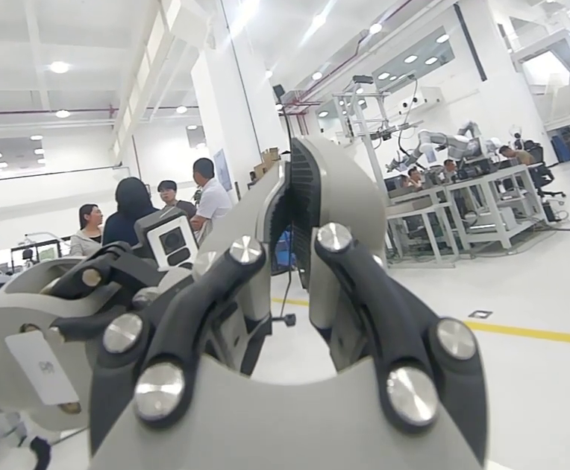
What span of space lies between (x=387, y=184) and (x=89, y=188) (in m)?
5.678

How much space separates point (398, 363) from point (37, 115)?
7.724 m

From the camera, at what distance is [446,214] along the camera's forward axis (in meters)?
3.791

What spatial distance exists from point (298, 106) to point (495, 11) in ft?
12.437

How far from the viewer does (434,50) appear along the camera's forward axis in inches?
219.89

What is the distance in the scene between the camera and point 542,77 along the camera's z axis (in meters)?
5.169

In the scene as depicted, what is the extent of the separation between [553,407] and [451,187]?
254.0 centimetres

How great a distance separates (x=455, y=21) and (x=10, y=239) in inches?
341.33

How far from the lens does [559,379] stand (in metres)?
1.584

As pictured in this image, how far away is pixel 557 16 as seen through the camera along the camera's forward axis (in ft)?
17.102

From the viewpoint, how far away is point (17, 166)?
19.980ft

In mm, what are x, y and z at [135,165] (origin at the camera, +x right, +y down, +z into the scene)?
(-2981, -1431, 6492)

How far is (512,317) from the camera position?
2.196 m

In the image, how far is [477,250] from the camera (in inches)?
146.75

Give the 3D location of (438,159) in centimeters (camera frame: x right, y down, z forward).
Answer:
(188.2, -94.6, 393.2)

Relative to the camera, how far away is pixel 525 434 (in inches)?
54.77

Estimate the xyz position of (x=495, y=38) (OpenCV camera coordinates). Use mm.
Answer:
(3460, -3217, 4794)
